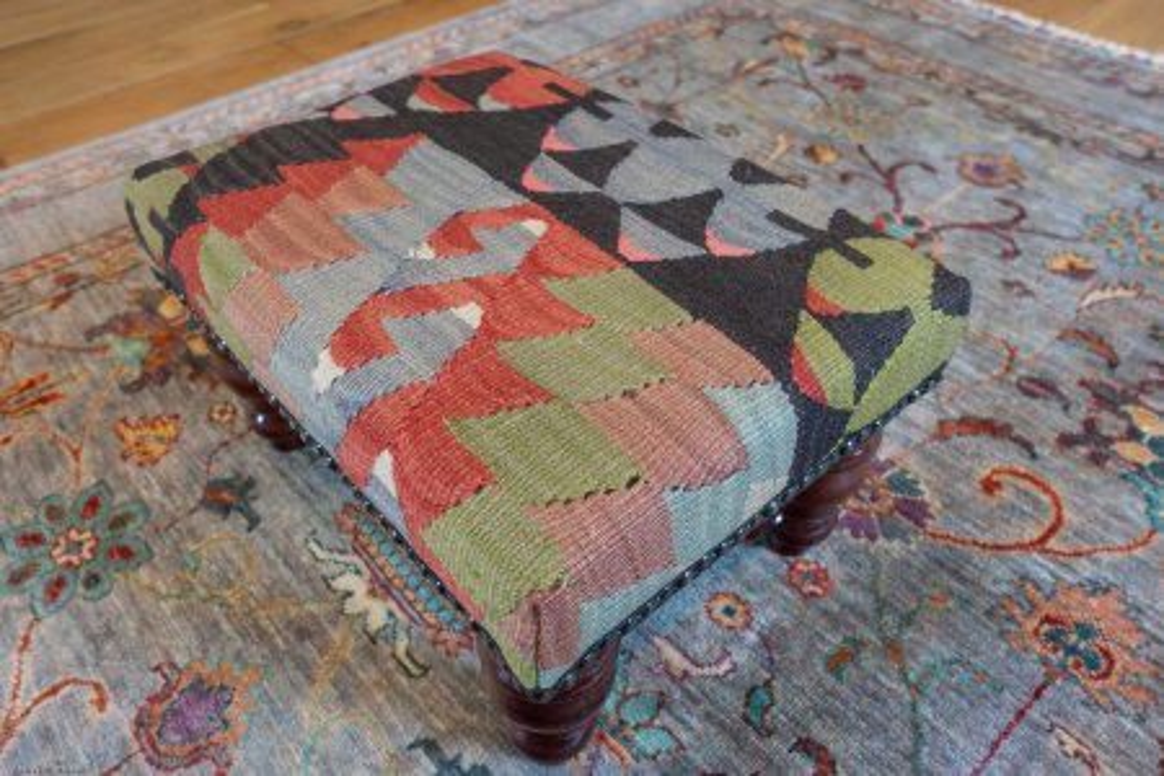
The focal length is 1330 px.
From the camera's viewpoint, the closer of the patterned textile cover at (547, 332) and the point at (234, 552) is the patterned textile cover at (547, 332).
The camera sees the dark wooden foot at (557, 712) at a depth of 79 cm.
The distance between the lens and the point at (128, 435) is 107 cm.
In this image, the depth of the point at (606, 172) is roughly 93 cm.
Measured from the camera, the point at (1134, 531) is 100 cm away.
